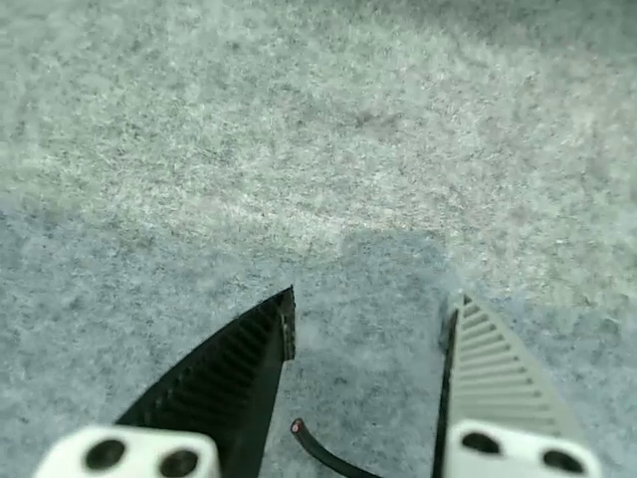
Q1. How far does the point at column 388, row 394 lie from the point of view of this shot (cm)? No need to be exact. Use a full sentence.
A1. The camera sees the point at column 388, row 394 at a depth of 19 centimeters.

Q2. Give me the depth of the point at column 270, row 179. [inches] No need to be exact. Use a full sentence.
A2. The distance between the lens and the point at column 270, row 179 is 6 inches.

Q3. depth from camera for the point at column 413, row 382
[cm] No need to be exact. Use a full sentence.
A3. The depth of the point at column 413, row 382 is 18 centimeters.

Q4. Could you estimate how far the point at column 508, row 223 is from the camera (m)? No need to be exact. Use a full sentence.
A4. The z-distance from the camera to the point at column 508, row 223 is 0.16 meters.

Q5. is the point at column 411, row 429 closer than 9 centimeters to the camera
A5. no

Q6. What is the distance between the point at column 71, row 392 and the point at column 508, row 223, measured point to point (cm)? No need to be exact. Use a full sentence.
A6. The point at column 508, row 223 lies at a distance from the point at column 71, row 392 of about 18 centimeters.

